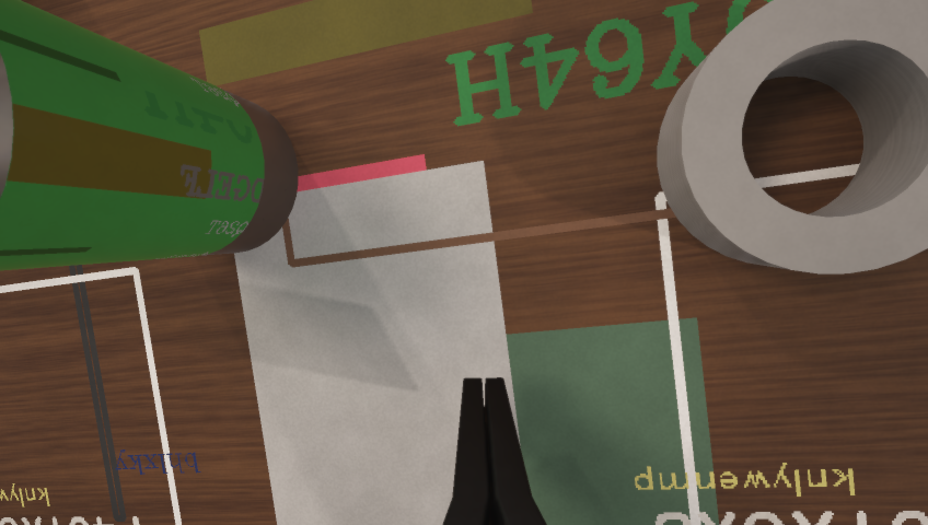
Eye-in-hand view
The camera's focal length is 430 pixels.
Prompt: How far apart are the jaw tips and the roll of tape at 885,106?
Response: 10.5cm

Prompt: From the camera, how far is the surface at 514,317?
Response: 11.3cm

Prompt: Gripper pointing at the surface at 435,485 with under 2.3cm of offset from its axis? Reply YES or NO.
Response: NO

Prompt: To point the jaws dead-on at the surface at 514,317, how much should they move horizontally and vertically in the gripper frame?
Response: 0.9cm right, 1.3cm up

